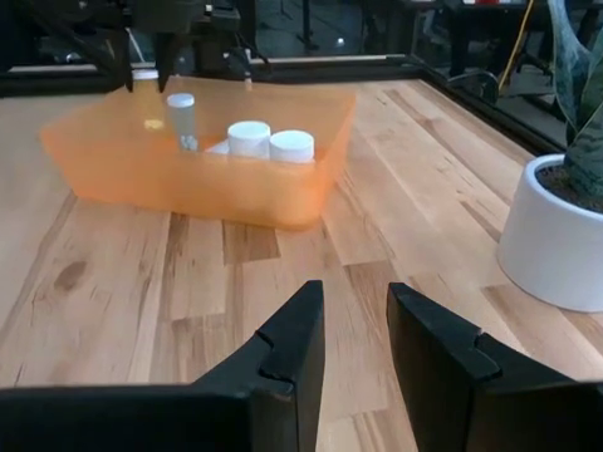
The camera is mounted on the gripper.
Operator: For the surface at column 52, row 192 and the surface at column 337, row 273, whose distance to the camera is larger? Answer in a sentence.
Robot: It would be the surface at column 52, row 192.
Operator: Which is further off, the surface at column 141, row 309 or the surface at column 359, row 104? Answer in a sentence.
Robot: The surface at column 359, row 104 is the more distant one.
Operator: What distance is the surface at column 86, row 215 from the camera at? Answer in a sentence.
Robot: The depth is 36.8 centimeters.
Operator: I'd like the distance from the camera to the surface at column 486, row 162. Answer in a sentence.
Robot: It's about 44.9 centimeters away.
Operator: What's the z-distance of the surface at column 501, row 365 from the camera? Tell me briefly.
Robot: Estimated at 6.1 centimeters.
